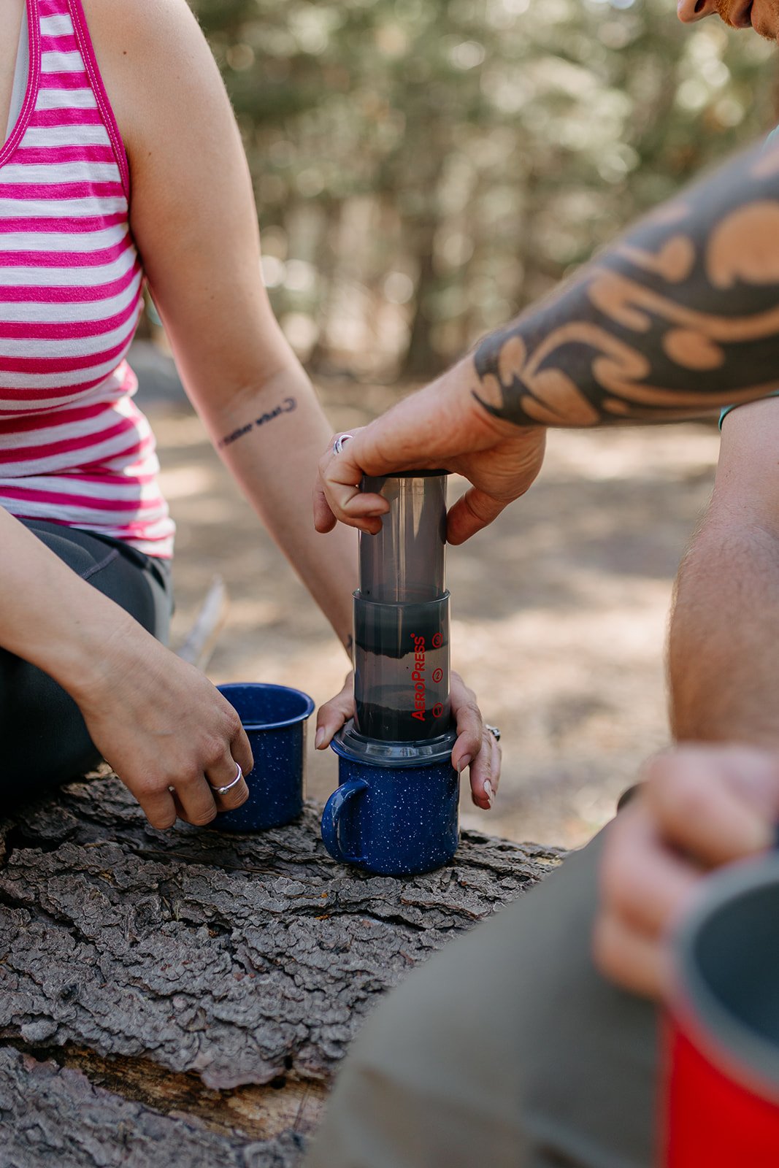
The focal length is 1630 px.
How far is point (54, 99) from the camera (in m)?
1.044
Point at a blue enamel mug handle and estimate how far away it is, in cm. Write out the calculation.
Pixel: (335, 819)
Endpoints: (334, 858), (347, 780)
Size in pixels = sqrt((347 - 334)^2 + (858 - 780)^2) = 79 px
Physical size: about 4.9 cm
Depth = focal length * physical size / size in pixels = 1630 * 4.9 / 79 = 101.1 cm
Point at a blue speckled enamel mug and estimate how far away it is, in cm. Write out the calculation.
Pixel: (270, 755)
Endpoints: (263, 829), (274, 686)
Size in pixels = sqrt((274 - 263)^2 + (829 - 686)^2) = 143 px
Physical size: about 9.6 cm
Depth = focal length * physical size / size in pixels = 1630 * 9.6 / 143 = 109.4 cm
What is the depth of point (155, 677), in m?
0.947
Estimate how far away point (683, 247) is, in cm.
77.4
